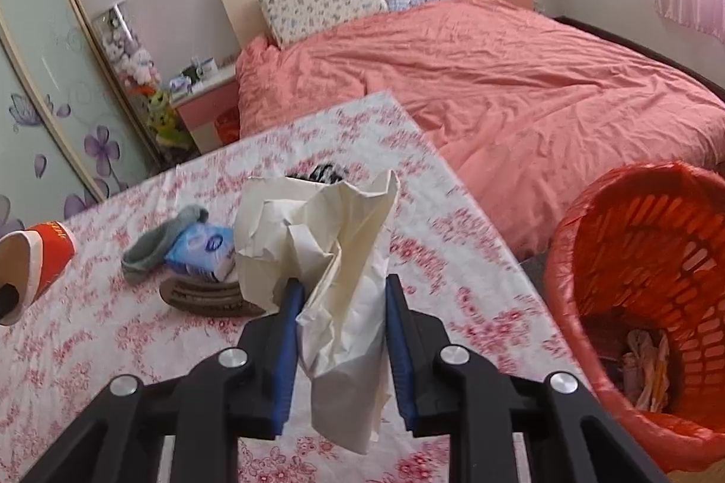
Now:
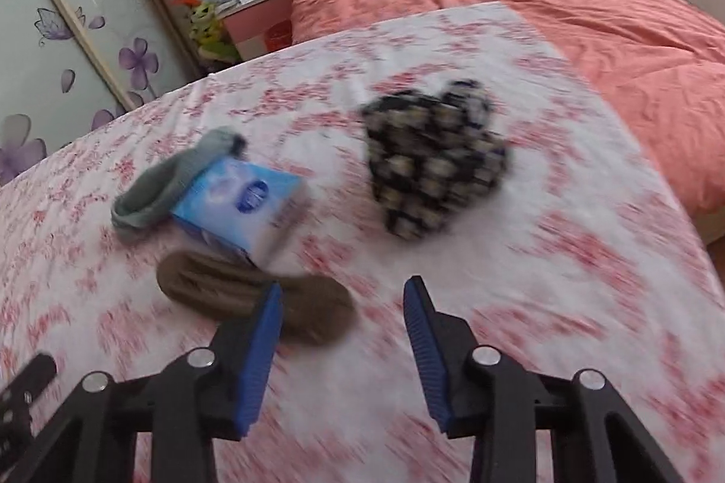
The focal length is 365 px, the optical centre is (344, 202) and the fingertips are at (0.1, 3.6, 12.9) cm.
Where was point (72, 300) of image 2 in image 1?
[92, 326]
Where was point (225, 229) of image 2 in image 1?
[200, 262]
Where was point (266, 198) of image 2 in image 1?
[222, 243]
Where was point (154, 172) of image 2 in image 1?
[149, 235]
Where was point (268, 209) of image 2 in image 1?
[223, 249]
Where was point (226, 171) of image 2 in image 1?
[197, 231]
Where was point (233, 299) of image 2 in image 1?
[207, 298]
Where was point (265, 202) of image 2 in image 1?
[221, 245]
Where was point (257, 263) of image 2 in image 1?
[219, 279]
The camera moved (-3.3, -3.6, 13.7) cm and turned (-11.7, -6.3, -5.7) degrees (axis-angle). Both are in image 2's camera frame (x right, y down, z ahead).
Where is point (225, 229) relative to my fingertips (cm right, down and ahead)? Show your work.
In image 1: (200, 262)
Lens distortion: too large to triangulate
Estimated depth ~ 18.6 cm
Right of the camera ~ -6.3 cm
Down from the camera ~ 1.4 cm
From the fingertips = (right, down, depth) - fingertips = (-6.3, 1.4, 18.6) - (0.1, 3.6, 12.9) = (-6.4, -2.2, 5.7) cm
Would closing now pinch that exact spot? no
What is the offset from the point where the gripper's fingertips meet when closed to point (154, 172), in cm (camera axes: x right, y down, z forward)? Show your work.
In image 1: (149, 235)
Lens distortion: too large to triangulate
Estimated depth ~ 22.4 cm
Right of the camera ~ -13.0 cm
Down from the camera ~ -2.0 cm
From the fingertips = (right, down, depth) - fingertips = (-13.0, -2.0, 22.4) - (0.1, 3.6, 12.9) = (-13.1, -5.6, 9.5) cm
Would closing now pinch that exact spot? no
